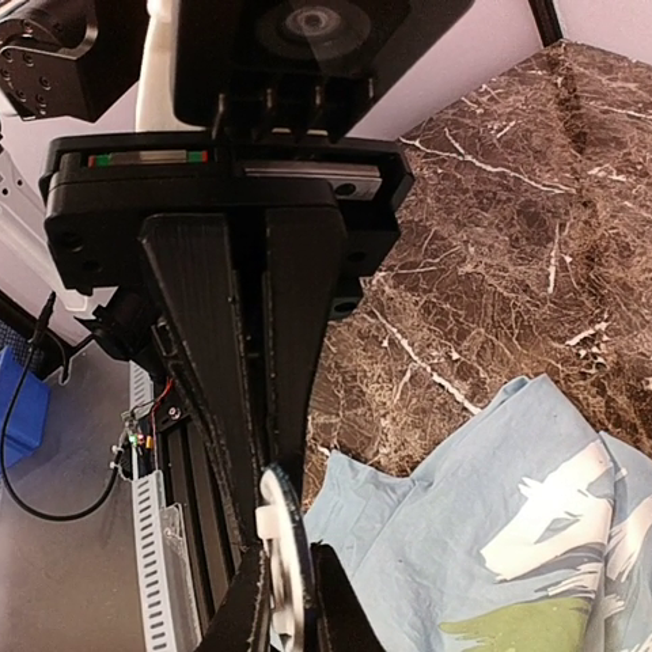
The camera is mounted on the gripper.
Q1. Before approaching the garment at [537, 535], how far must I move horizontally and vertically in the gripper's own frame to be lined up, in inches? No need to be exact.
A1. You'd move 5 inches to the right and 4 inches down.

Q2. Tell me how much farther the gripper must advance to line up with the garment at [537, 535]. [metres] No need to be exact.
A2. It's 0.08 metres.

